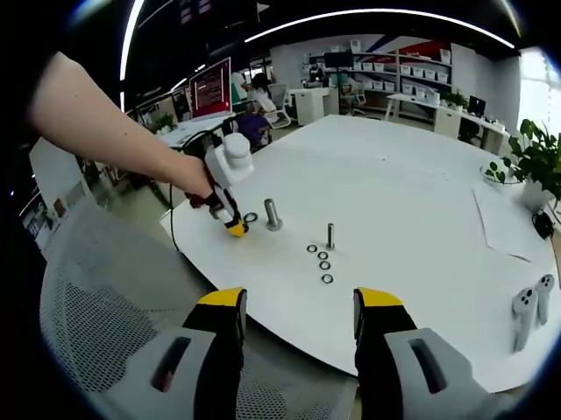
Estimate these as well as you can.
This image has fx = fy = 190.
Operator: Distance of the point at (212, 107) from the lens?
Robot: 26 inches
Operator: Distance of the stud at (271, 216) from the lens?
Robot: 14 inches
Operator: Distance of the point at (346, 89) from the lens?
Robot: 130 inches
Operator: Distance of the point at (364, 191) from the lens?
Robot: 17 inches
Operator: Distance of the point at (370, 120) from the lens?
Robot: 38 inches
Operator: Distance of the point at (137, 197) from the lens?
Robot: 94 inches
